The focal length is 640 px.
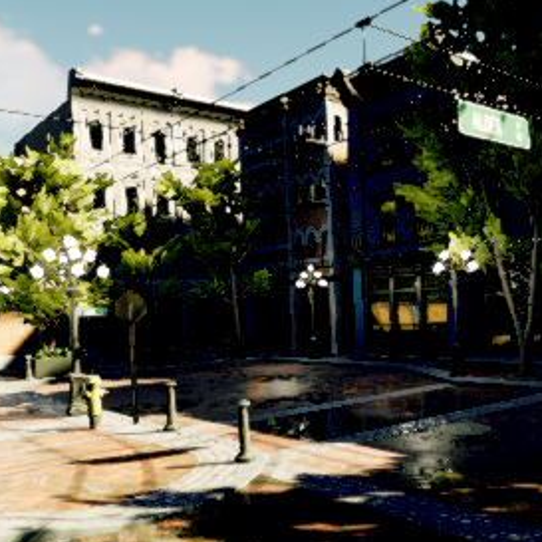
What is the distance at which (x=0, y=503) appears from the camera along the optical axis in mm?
7534

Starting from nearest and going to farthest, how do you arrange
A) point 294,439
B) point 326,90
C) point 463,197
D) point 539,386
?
point 294,439, point 539,386, point 463,197, point 326,90

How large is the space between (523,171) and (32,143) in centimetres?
3410

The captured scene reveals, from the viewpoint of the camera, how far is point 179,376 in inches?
886

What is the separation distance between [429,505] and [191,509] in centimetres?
258

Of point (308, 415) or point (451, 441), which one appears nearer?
point (451, 441)

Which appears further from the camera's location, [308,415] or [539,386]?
[539,386]

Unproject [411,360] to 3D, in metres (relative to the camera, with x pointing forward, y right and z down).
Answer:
(22.28, 5.19, 3.27)

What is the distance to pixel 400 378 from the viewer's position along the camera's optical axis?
1806 centimetres

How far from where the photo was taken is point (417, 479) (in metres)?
7.45

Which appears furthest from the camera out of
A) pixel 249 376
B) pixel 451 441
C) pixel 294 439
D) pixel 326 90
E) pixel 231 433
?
pixel 326 90

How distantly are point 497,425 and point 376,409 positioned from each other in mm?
2973

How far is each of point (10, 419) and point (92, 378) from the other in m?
3.10

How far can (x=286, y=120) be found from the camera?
3027 centimetres

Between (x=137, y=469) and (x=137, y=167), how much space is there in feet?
87.9

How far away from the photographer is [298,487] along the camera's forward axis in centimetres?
752

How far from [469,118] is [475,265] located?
7.80m

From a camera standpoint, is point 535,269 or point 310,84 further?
point 310,84

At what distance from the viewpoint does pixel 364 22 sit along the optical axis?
7887mm

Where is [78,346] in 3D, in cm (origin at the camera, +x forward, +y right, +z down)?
(1388, -383, 162)

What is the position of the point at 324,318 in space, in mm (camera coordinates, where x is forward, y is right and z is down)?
(28320, 2573, 2202)

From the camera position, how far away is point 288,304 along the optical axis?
3034 cm

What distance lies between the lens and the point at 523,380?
1480cm
